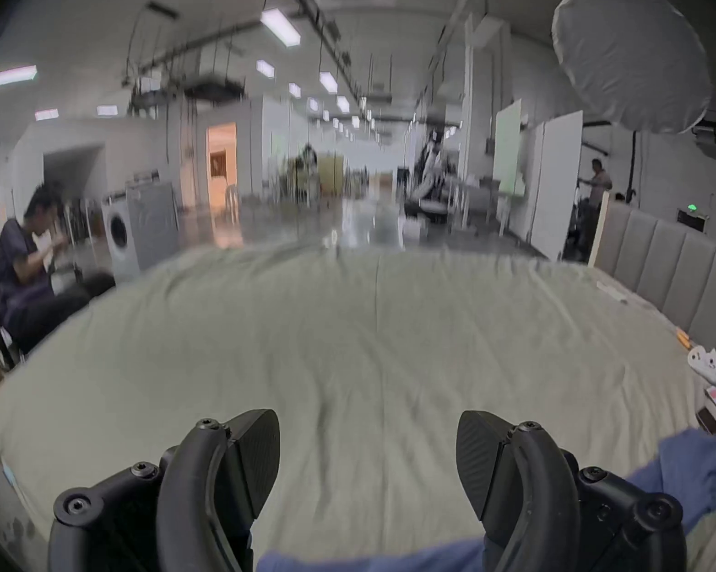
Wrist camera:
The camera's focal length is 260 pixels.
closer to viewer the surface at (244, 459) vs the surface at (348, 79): the surface at (244, 459)
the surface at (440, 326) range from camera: 20.4 inches
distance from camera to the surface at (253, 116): 225.0 inches
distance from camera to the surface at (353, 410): 12.7 inches
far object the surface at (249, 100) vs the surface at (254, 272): the surface at (249, 100)
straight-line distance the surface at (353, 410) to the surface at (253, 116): 303.0 inches
